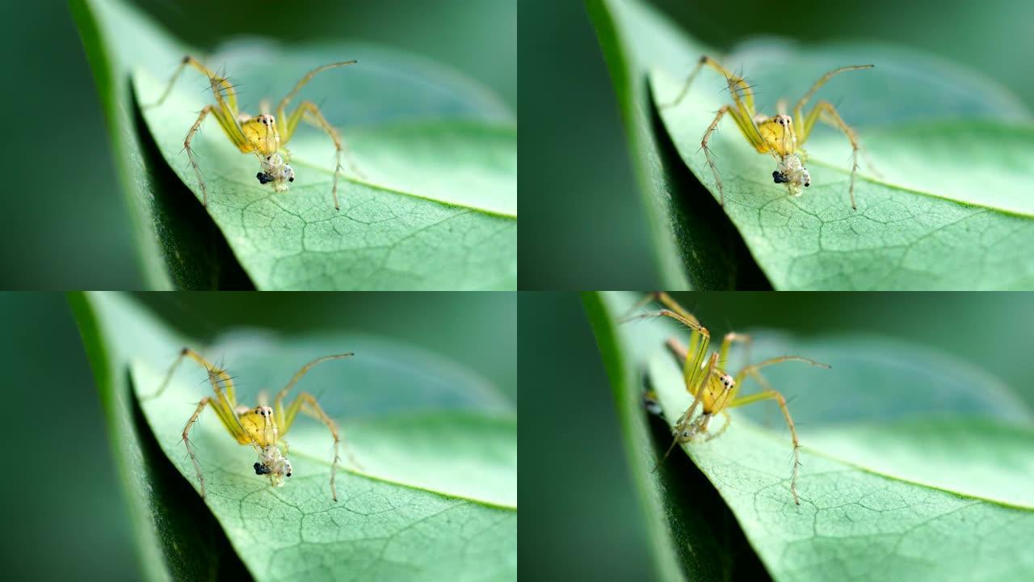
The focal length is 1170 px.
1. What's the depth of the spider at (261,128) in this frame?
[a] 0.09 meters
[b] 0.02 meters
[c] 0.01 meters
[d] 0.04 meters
a
